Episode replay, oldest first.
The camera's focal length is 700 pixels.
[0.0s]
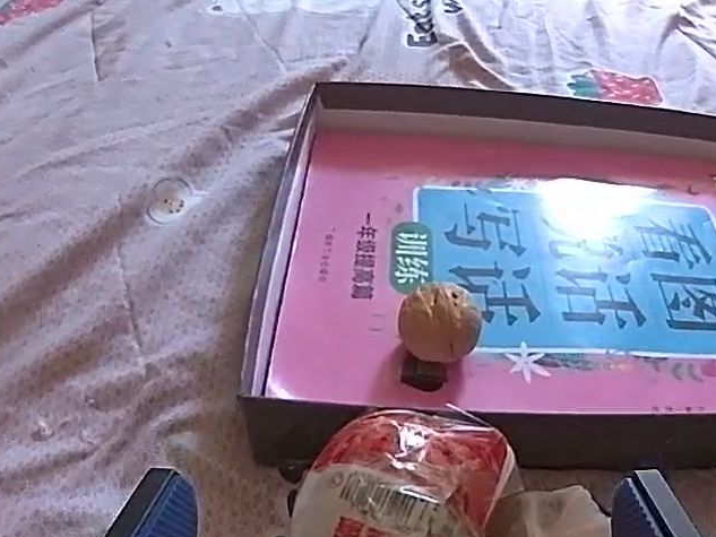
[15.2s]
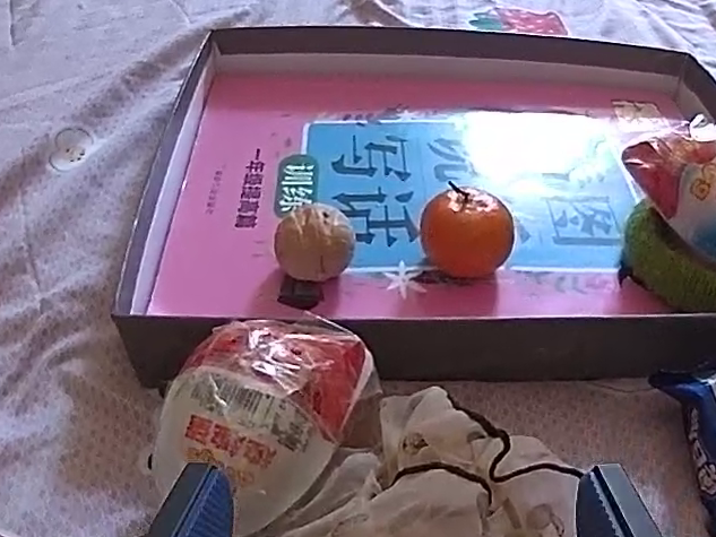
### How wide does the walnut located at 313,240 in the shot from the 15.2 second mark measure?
~32 mm

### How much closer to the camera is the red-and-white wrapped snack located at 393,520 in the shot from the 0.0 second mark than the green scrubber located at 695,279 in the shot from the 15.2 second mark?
93 mm

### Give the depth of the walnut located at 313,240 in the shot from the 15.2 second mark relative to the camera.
~267 mm

